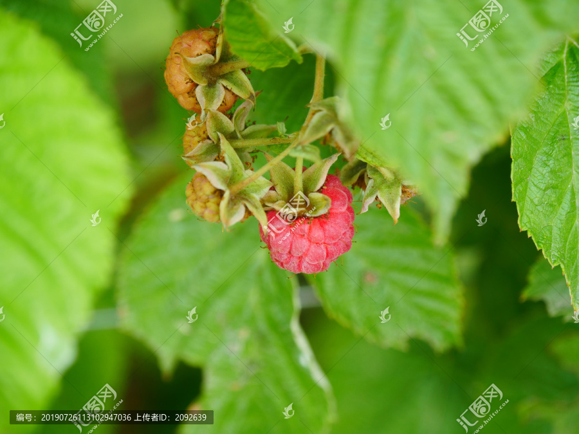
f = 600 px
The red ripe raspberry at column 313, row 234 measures 0.02 m across.
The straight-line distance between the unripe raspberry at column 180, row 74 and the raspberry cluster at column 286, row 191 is 0.03 m.
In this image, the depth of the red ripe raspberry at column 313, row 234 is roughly 0.12 m.
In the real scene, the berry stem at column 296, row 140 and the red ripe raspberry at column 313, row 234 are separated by 0.02 m, point to point.
